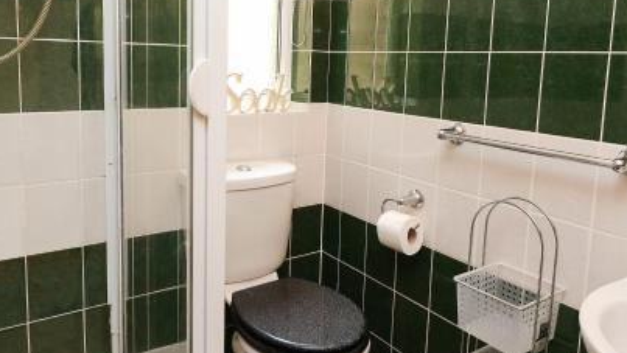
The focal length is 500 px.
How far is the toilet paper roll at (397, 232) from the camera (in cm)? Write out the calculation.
Opposite edges: (376, 231), (423, 231)
Physical span ≈ 15.5 cm
Span in the image = 423 - 376 = 47 px
Distance = focal length × physical span / span in the image = 500 × 15.5 / 47 = 164.9 cm
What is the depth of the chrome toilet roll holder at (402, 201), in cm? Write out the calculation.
Opposite edges: (381, 201), (424, 199)
Physical span ≈ 14.6 cm
Span in the image = √((424 - 381)² + (201 - 199)²) = 43 px
Distance = focal length × physical span / span in the image = 500 × 14.6 / 43 = 169.8 cm
